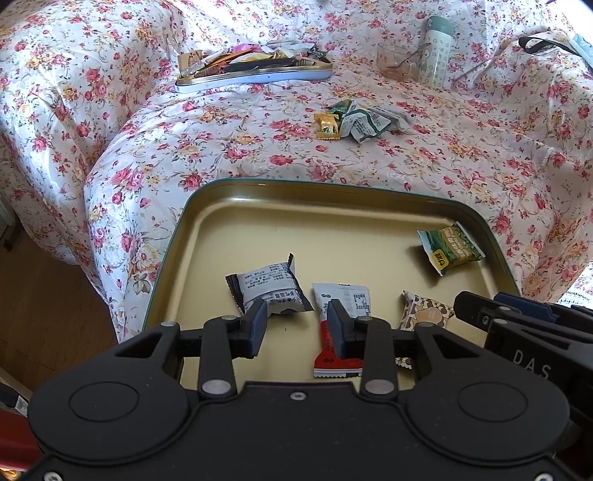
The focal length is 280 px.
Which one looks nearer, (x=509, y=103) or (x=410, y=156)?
(x=410, y=156)

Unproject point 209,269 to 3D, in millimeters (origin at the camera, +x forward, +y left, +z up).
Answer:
(232, 79, -25)

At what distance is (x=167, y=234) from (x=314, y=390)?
0.239m

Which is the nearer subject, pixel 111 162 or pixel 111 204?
pixel 111 204

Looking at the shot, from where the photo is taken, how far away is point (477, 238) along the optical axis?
10.46 inches

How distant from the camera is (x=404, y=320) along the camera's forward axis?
0.203m

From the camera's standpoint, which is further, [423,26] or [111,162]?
[423,26]

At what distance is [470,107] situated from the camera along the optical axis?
0.470 meters

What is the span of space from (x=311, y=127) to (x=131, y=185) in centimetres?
24.7

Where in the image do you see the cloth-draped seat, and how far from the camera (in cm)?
[259, 155], 31.0 cm

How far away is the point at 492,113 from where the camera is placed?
0.440 meters

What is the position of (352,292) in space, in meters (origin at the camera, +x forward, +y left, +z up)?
(0.225, -0.044, -0.043)

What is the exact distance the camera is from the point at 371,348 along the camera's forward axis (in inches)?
3.05

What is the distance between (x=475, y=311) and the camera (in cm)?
13.9

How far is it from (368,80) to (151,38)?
1.505 ft

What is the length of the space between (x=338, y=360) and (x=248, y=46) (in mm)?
611

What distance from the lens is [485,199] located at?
281mm

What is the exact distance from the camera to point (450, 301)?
22.8cm
